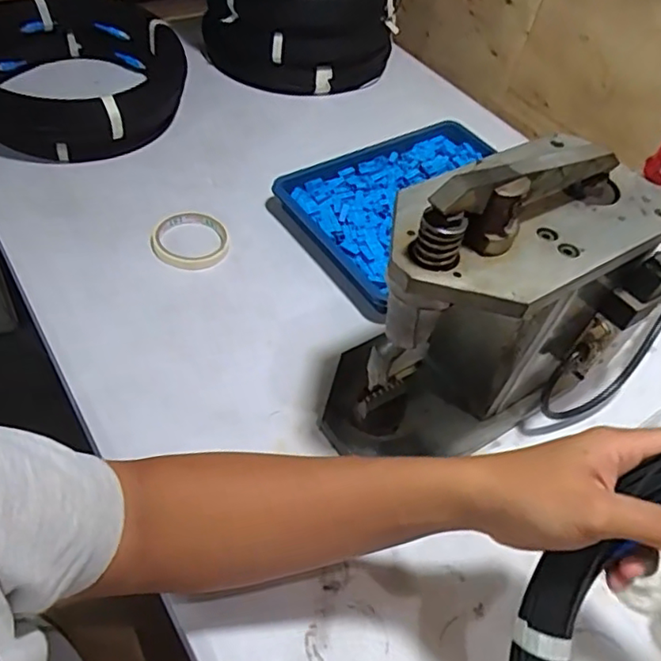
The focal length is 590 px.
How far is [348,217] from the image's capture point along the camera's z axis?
0.746 metres

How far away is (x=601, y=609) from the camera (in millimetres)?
495

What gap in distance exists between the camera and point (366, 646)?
0.449 meters

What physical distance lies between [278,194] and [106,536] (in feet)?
1.636

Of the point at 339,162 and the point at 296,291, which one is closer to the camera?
the point at 296,291

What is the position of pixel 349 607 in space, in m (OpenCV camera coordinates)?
(0.014, 0.220, 0.465)

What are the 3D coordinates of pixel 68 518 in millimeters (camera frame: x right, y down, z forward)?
(-143, 103, 310)

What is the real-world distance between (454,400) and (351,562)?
0.656 feet

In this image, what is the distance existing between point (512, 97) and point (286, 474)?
925 mm

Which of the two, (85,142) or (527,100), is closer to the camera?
(85,142)

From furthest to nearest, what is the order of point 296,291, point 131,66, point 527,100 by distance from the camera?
point 527,100 → point 131,66 → point 296,291

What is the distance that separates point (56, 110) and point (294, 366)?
432 millimetres

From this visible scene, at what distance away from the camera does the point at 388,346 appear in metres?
0.478

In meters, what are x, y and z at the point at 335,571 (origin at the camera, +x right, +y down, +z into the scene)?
(0.003, 0.197, 0.479)

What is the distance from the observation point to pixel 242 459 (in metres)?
0.406

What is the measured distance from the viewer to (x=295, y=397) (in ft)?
1.913

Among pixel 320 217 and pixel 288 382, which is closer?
pixel 288 382

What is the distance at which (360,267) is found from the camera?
2.251ft

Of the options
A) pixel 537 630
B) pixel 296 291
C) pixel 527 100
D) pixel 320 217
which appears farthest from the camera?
pixel 527 100

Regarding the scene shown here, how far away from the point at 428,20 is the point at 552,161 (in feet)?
2.720

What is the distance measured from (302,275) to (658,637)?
471 mm

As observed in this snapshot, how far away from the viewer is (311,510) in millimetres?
375

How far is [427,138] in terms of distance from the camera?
32.95 inches
